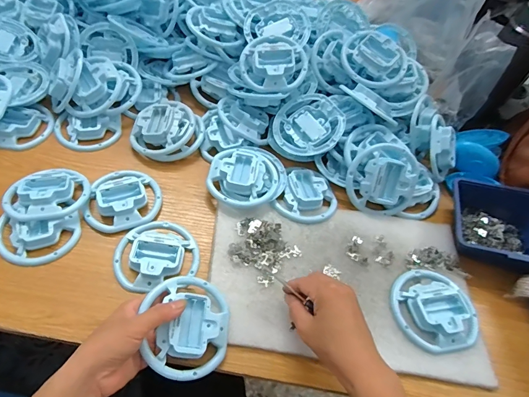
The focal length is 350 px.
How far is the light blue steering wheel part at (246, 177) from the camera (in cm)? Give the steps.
Opposite edges: (206, 178), (286, 177)
True size ≈ 11.3 cm
Apparent size = √((286 - 206)² + (178 - 177)²) = 80 px
Depth = focal length · true size / apparent size = 350 · 11.3 / 80 = 49.4 cm
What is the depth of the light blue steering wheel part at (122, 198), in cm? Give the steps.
Opposite edges: (83, 207), (161, 207)
True size ≈ 10.6 cm
Apparent size = 161 - 83 = 78 px
Depth = focal length · true size / apparent size = 350 · 10.6 / 78 = 47.6 cm
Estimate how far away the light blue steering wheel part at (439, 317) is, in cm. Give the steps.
Opposite edges: (391, 311), (476, 311)
True size ≈ 10.3 cm
Apparent size = 476 - 391 = 85 px
Depth = focal length · true size / apparent size = 350 · 10.3 / 85 = 42.4 cm
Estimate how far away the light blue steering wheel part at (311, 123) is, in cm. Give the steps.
Opposite edges: (270, 127), (344, 127)
True size ≈ 11.4 cm
Apparent size = 344 - 270 = 74 px
Depth = focal length · true size / apparent size = 350 · 11.4 / 74 = 53.9 cm
